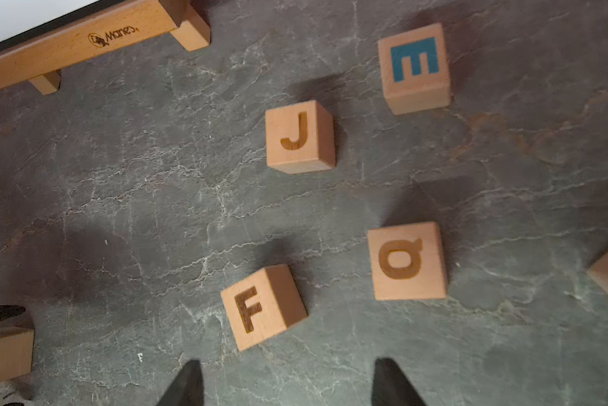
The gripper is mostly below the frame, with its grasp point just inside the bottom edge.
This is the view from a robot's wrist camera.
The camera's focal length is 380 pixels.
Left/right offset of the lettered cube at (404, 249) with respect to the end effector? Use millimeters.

Probably 51 mm right.

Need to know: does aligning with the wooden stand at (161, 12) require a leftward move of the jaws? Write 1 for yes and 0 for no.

1

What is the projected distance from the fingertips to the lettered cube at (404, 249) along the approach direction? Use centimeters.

7.1 cm along the approach axis.

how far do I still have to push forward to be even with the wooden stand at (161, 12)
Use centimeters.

Approx. 16.1 cm.

